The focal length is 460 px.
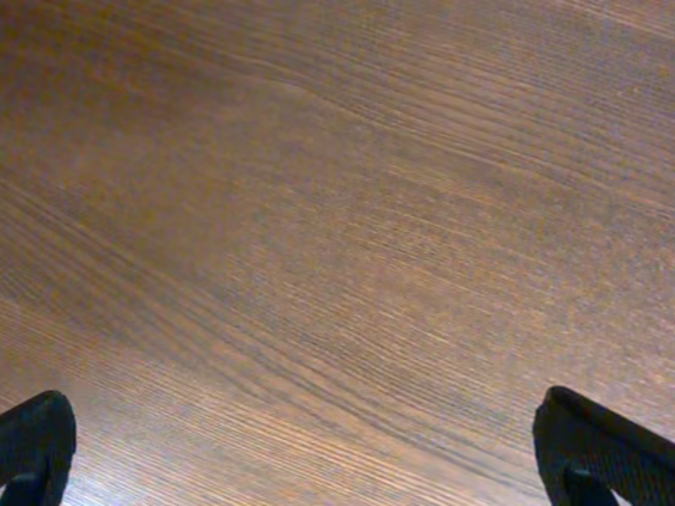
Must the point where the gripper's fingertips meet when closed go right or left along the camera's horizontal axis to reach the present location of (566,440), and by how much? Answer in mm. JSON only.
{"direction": "right", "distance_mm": 49}

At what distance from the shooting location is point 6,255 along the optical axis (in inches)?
10.60

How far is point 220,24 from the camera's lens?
0.942ft

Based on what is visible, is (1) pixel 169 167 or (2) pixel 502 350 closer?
(2) pixel 502 350

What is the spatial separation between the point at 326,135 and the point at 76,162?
157 mm

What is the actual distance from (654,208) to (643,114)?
5.6cm

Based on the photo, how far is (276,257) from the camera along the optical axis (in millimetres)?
264

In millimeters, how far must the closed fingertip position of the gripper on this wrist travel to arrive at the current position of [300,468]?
173

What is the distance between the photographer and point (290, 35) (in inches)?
11.19

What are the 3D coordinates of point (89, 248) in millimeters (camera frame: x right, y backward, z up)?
(-150, -268, 3)

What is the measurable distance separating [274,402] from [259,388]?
0.012 m

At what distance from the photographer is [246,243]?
0.265 m

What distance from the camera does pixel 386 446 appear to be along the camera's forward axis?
0.247 metres

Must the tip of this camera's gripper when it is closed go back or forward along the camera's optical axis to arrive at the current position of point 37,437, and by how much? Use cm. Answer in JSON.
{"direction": "back", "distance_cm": 1.8}

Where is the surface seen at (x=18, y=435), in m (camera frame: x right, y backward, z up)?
(-0.052, -0.072, -0.030)

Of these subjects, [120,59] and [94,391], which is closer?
[94,391]

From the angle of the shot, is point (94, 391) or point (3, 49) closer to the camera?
point (94, 391)

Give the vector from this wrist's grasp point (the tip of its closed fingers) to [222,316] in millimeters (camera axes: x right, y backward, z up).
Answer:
(-60, -165, -3)

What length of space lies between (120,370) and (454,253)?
20.3cm

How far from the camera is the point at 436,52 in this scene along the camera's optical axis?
0.915 ft

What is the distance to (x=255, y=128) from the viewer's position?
27.6 cm

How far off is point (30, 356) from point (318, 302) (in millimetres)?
174

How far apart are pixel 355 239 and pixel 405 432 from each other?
0.109m

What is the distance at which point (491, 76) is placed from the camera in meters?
0.275

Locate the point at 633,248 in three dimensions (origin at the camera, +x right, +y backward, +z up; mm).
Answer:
(163, -258, 3)
